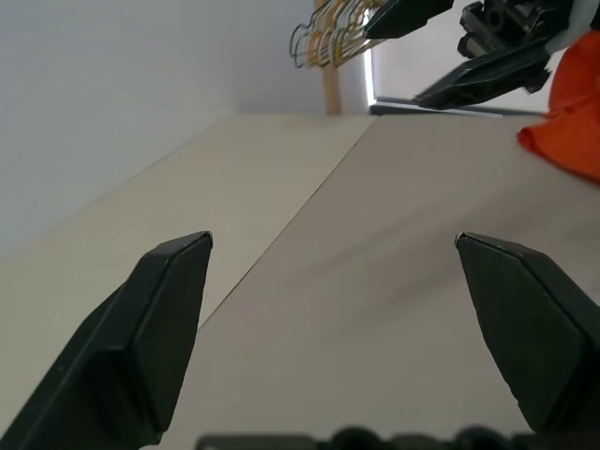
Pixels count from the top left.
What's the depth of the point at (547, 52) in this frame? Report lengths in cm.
It's 20.6 cm away.
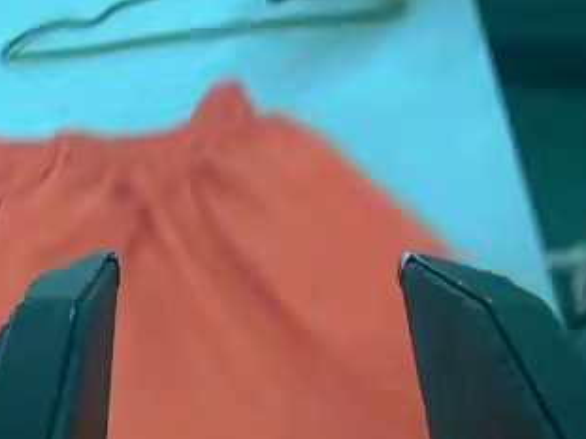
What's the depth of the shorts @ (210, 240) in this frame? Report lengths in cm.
It's 35.0 cm away.
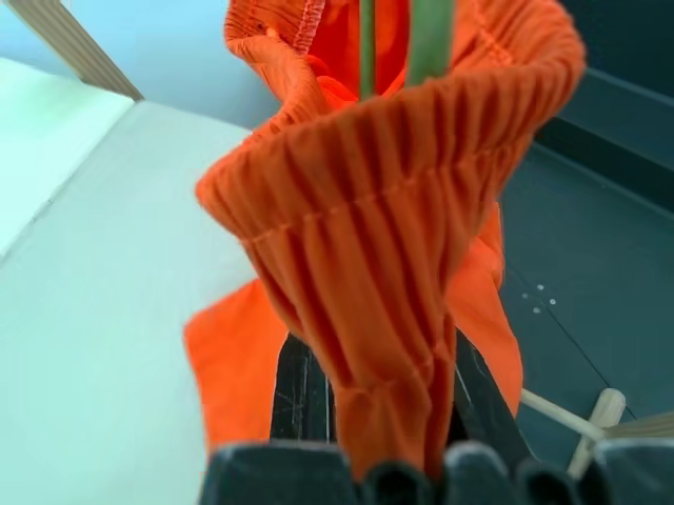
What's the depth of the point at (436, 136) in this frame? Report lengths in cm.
It's 6.8 cm away.
